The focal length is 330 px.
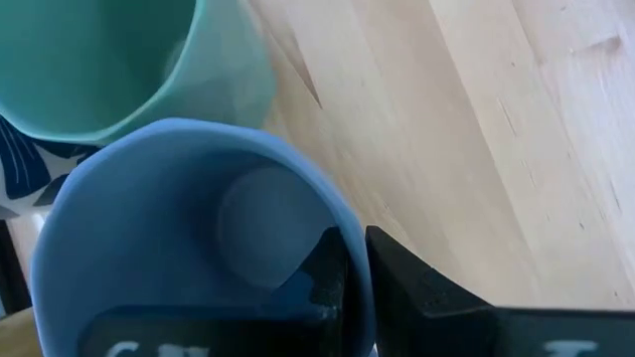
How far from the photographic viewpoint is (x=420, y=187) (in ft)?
0.721

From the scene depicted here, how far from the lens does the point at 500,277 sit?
210 millimetres

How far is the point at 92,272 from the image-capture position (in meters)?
0.109

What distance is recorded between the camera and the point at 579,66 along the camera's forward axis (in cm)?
20.3

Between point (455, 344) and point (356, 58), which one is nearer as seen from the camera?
point (455, 344)

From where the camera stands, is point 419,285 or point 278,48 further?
point 278,48

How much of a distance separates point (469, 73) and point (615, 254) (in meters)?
0.146

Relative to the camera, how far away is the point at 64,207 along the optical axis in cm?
9.8

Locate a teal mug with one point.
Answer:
(98, 58)

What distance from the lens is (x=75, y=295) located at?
10.4cm

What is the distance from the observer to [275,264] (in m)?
0.155

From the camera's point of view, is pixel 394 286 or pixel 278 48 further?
pixel 278 48

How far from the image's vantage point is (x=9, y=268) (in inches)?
10.72

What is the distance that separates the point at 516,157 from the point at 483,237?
0.057 m

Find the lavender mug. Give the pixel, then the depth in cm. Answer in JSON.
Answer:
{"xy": [179, 230], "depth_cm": 14.2}

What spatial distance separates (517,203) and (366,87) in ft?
0.413

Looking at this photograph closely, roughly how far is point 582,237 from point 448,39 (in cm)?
15.4

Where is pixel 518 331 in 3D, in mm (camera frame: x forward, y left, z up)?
(35, -22, -17)

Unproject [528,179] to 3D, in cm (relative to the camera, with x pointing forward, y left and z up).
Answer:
(20.8, -13.7, -0.1)
